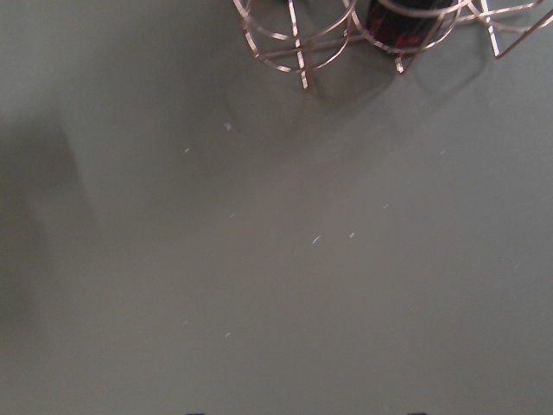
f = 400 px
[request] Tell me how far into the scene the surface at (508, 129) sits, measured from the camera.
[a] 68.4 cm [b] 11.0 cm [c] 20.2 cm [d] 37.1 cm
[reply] d
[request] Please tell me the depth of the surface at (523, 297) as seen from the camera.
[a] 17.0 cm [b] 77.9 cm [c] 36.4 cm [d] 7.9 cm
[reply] c
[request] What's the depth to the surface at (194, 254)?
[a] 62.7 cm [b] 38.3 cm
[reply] b
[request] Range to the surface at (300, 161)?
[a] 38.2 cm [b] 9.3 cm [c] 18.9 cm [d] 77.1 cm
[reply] a
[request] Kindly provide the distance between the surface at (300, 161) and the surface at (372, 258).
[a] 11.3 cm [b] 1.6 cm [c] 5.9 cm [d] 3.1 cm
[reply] a
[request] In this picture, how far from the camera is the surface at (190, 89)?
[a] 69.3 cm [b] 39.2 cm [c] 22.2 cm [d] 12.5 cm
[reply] b
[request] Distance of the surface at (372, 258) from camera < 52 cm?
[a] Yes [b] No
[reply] a
